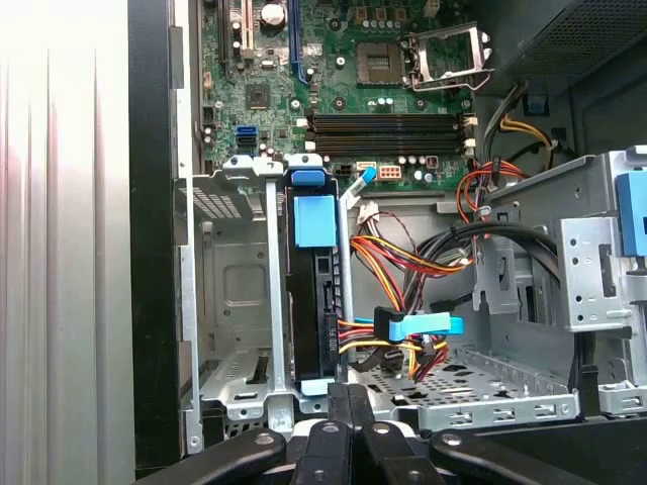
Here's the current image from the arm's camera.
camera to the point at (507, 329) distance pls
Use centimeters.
~33.7 centimeters
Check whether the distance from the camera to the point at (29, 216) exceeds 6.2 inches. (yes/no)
yes
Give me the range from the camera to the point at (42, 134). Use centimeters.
~35.0 centimeters
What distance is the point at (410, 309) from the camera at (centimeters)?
~29.8 centimeters
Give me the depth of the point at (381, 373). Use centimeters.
~29.5 centimeters
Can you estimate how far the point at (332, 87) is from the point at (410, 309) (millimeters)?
~211 millimeters
